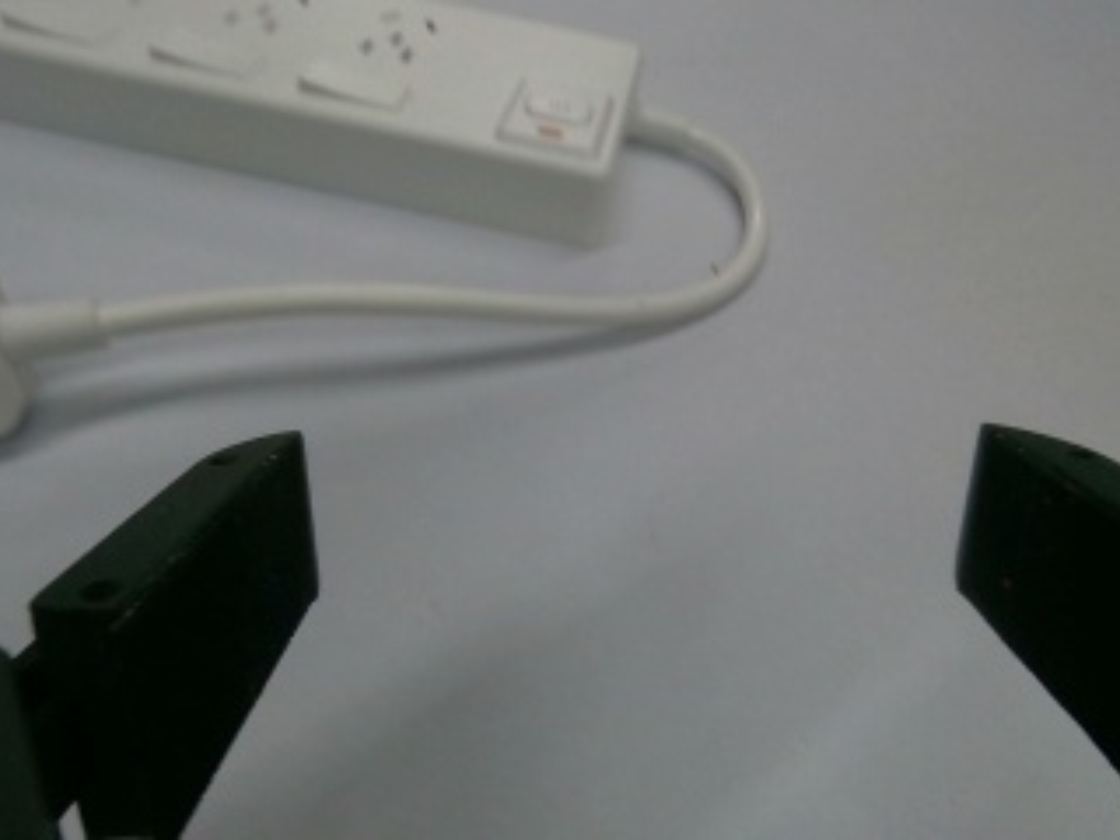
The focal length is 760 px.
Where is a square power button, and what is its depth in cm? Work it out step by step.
Pixel: (558, 120)
Endpoints: (511, 107), (607, 126)
Size in pixels = √((607 - 511)² + (126 - 107)²) = 98 px
True size ≈ 2.8 cm
Depth = focal length · true size / size in pixels = 760 · 2.8 / 98 = 21.7 cm
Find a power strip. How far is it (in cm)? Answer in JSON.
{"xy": [425, 106], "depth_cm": 21.3}
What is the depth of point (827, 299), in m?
0.218
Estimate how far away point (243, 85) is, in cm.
21.0
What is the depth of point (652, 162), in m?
0.254
